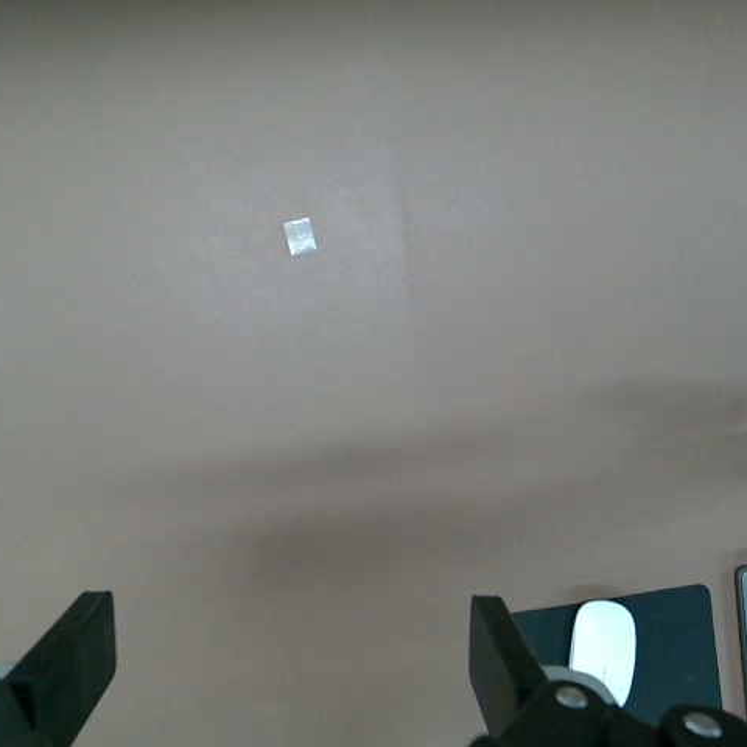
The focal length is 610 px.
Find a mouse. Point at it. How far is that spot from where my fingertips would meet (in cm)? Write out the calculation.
Where the fingertips would meet: at (293, 608), depth ≈ 16.4 cm
Mouse: at (603, 645), depth ≈ 56.3 cm
Ahead = object depth − fingertip depth = 56.3 − 16.4 = 39.9 cm
Right of the fingertips ≈ 26.6 cm
Down from the fingertips ≈ 18.7 cm
Straight-line distance = √(ahead² + right² + down²) = √(39.9² + 26.6² + 18.7²) = 51.5 cm
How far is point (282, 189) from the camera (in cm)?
54.1
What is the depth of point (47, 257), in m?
0.545
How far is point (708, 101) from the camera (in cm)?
53.4
